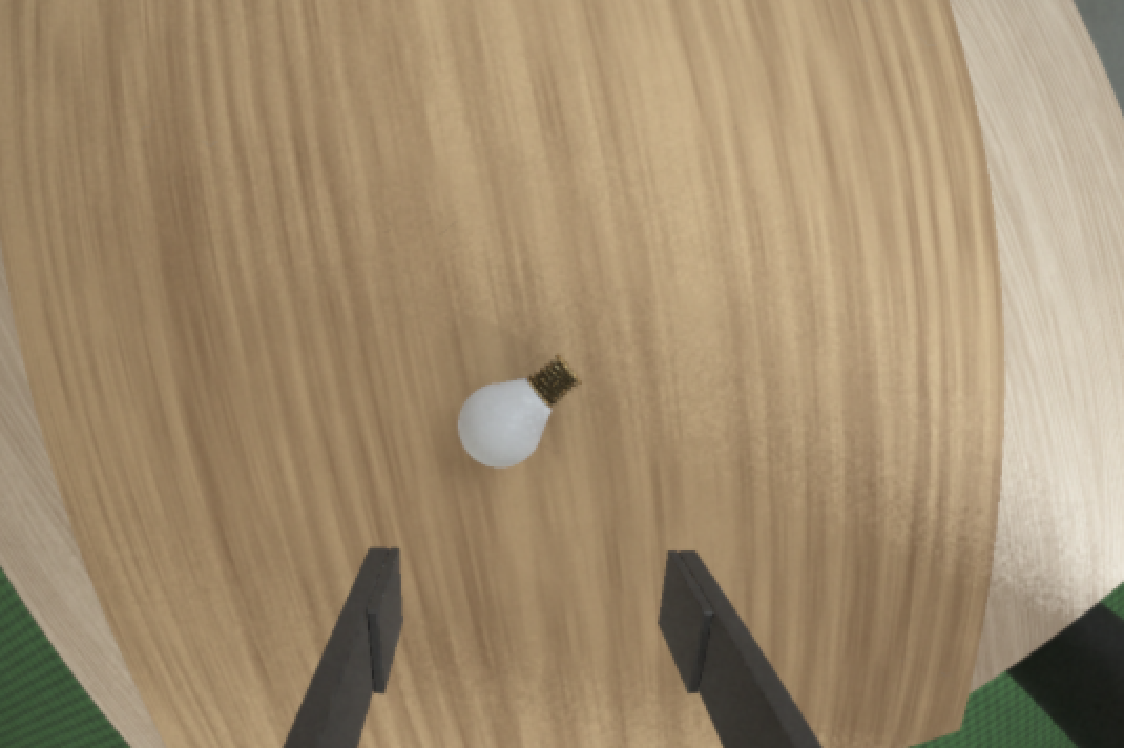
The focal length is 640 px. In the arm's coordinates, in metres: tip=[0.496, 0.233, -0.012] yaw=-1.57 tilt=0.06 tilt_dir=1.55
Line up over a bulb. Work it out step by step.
Bulb: at (513, 414)
Where the gripper would land: (535, 501)
Offset right in the picture ≈ -0.007 m
Offset up in the picture ≈ 0.034 m
Picture right, in the arm's axes = (cos(yaw), sin(yaw)) = (cos(-1.57), sin(-1.57)) = (0.001, -1.000)
Picture up, in the arm's axes = (-sin(yaw), cos(yaw)) = (1.000, 0.001)
Move = offset right × picture right + offset up × picture up = -0.007 × (0.001, -1.000) + 0.034 × (1.000, 0.001) = (0.034, 0.007) m
Goal = tip + move = (0.496, 0.233) + (0.034, 0.007) = (0.530, 0.240) m
Distance to move = √(0.034² + 0.007²) = 0.035 m
Lined up to begin with (within 0.02 m)? 0.035 ≥ 0.02, so no
